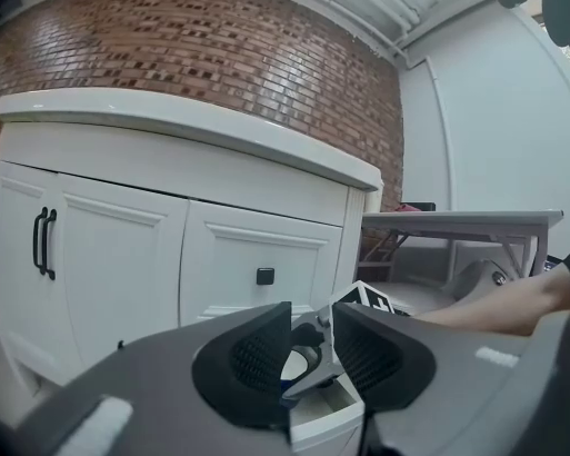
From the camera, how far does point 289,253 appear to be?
12.27 inches

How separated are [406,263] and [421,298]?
51.7cm

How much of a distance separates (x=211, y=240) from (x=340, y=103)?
1.179 meters

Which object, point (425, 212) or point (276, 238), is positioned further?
point (425, 212)

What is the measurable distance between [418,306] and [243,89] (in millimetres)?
1295

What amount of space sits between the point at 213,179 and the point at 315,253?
22.8cm

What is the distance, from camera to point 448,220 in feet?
1.222

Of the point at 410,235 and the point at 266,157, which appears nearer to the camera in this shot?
the point at 266,157

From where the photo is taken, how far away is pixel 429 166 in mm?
986

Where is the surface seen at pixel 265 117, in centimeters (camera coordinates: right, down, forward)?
(-11.4, -55.9, 76.7)

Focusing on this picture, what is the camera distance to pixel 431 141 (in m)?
0.963

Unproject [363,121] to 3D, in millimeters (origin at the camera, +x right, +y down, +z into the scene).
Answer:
(549, -777, 1006)

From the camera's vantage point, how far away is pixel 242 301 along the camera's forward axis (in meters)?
0.288

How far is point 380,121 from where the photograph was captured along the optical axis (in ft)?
3.517

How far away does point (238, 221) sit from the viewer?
10.91 inches

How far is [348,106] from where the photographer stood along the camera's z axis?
95.4cm

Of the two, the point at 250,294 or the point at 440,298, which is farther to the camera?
the point at 440,298
